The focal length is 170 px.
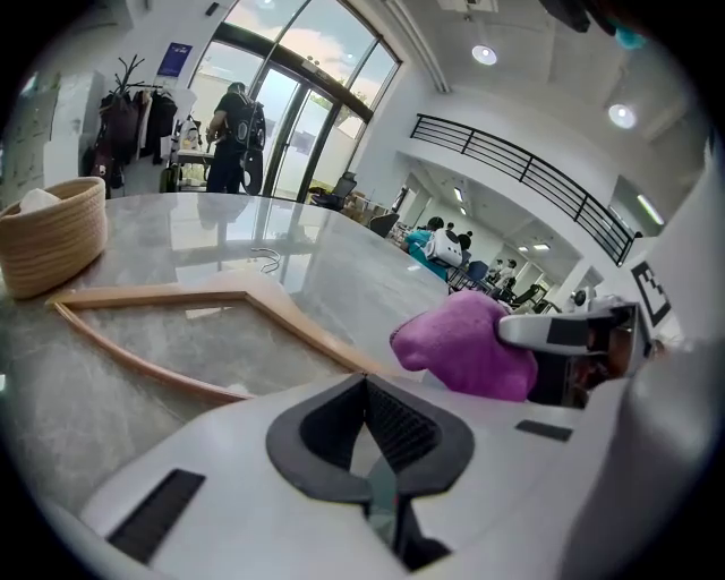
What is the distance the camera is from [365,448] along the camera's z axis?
0.119 m

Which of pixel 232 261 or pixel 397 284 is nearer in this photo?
pixel 232 261

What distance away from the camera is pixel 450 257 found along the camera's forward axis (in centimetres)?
141.7

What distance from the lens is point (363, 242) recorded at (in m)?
0.547

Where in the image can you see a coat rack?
(119, 122)

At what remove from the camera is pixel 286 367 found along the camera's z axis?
134 millimetres

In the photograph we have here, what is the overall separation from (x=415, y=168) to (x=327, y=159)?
10.452 ft

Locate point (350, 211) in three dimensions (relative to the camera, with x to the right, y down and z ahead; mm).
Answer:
(-252, -1767, 3612)

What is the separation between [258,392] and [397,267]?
1.452 feet

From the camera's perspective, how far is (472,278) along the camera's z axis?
3.471 meters

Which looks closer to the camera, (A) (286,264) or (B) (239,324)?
(B) (239,324)

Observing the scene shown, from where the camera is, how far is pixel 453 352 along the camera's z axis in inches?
4.40

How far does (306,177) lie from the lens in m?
3.225

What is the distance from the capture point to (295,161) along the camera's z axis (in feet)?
9.386

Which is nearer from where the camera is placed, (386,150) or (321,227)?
(321,227)

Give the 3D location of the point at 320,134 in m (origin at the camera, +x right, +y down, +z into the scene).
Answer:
(-0.859, -3.216, 2.746)

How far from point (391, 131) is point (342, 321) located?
17.335 ft

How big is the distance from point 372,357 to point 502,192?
480.3cm
